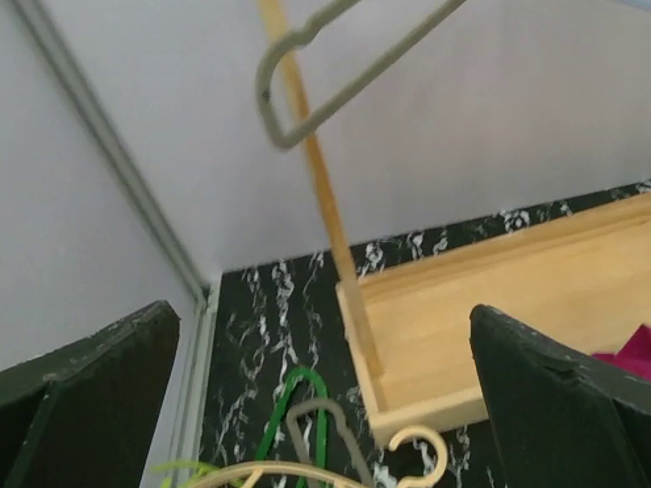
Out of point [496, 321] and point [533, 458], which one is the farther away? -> point [496, 321]
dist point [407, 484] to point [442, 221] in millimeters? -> 446 mm
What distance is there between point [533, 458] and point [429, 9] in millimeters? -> 630 mm
